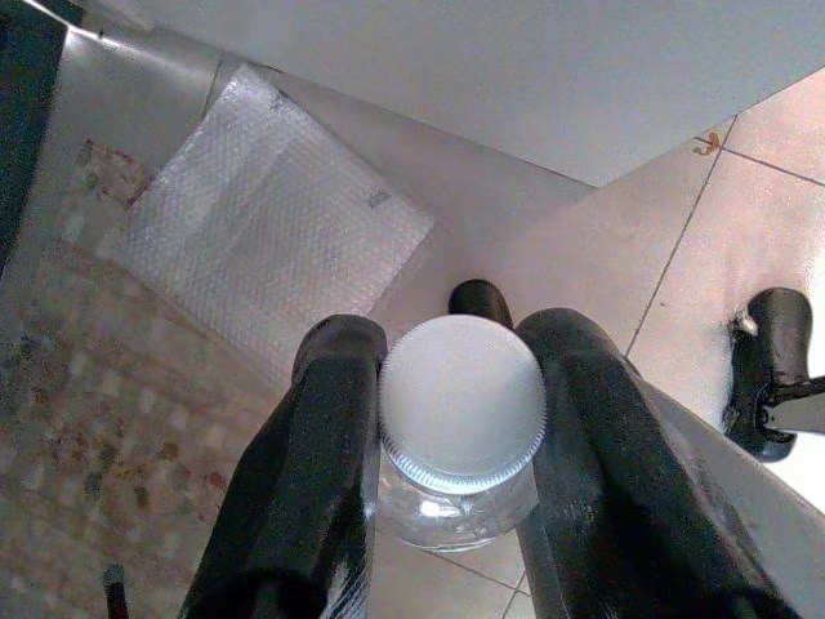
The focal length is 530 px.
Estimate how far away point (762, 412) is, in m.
0.581
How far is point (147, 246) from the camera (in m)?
0.664
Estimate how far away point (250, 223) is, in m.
0.637
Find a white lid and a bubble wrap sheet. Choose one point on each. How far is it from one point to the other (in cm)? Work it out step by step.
White lid: at (462, 386), depth ≈ 8.3 cm
Bubble wrap sheet: at (267, 231), depth ≈ 63.4 cm
Difference across the image ≈ 21.6 cm
Depth difference = 63.4 - 8.3 = 55.1 cm
Total distance = √(difference across the image² + depth difference²) = √(21.6² + 55.1²) = 59.2 cm
